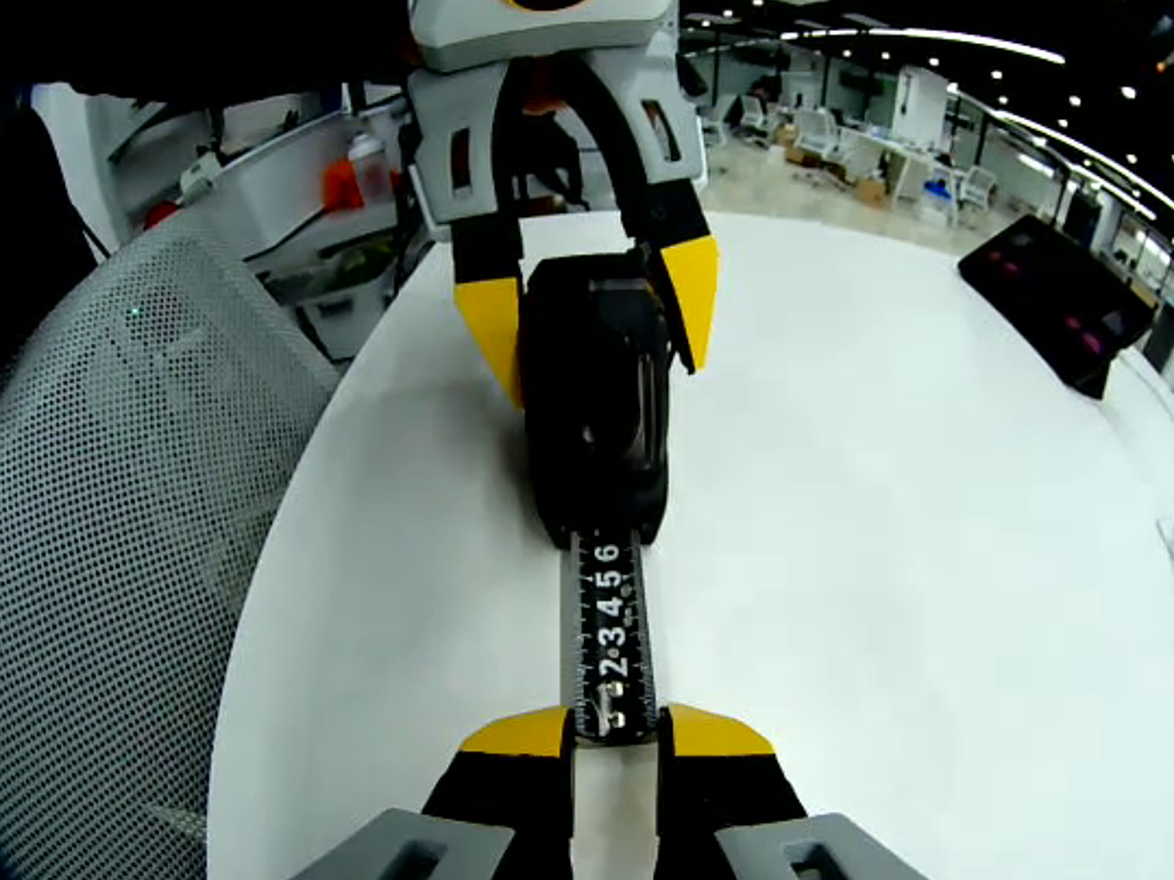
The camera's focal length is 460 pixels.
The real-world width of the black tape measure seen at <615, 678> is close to 2.2 centimeters.
